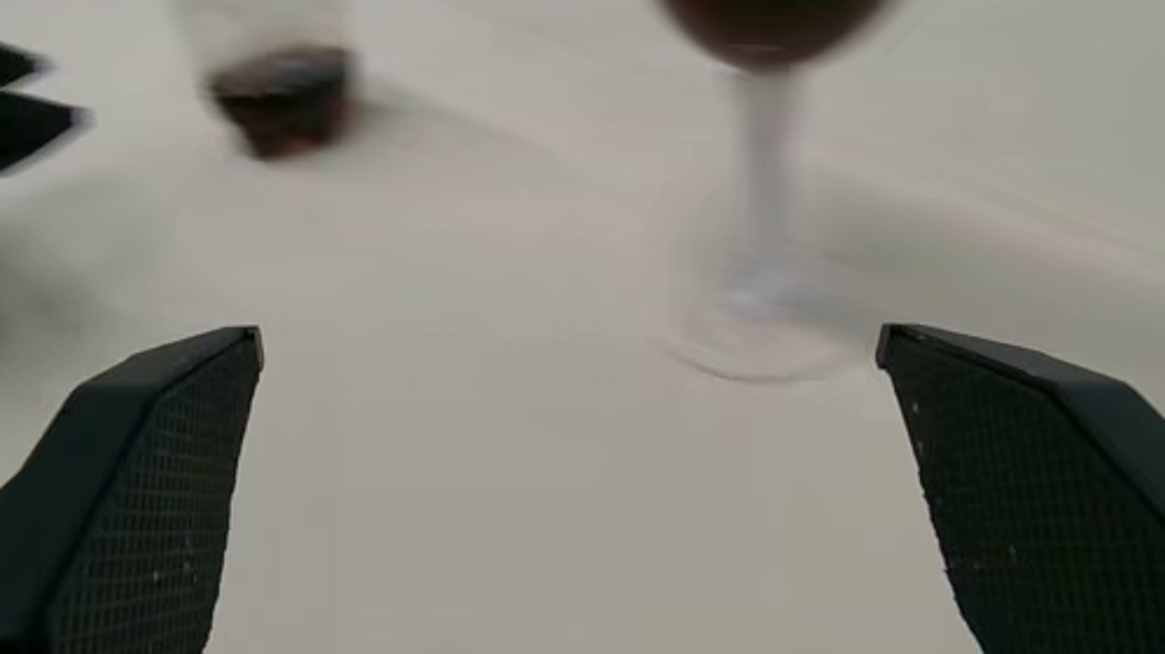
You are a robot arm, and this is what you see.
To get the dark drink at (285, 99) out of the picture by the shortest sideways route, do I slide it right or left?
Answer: left
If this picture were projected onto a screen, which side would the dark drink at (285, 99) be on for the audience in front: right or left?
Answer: left
